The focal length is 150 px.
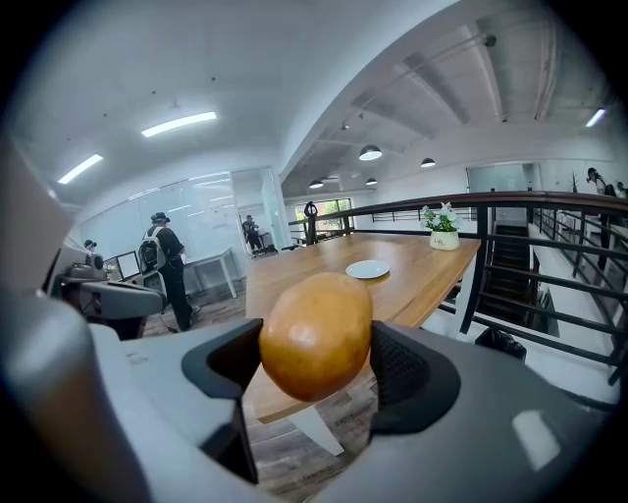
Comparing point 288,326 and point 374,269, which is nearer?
point 288,326

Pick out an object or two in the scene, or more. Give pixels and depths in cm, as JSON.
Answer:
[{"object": "white plate", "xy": [368, 270], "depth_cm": 50.1}]

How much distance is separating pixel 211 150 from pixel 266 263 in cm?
331.5

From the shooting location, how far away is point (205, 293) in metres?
2.65

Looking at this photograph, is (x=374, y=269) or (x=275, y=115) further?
(x=275, y=115)

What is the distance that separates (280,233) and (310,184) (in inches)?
109.29

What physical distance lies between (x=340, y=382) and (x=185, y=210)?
150.00 inches

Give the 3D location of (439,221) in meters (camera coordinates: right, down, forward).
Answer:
(0.502, -0.117, 0.490)

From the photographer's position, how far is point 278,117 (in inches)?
100.07

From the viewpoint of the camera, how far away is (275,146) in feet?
9.72

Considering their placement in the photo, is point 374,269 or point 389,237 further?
point 389,237

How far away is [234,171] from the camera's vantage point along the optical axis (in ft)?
9.01

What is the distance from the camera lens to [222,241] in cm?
293.4

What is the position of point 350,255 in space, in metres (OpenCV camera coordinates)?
(0.179, 0.027, 0.727)

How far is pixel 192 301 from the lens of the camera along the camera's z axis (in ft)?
7.62

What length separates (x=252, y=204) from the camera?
363.6 cm

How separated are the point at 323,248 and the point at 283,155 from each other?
2811 mm

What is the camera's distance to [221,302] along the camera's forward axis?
2179 mm
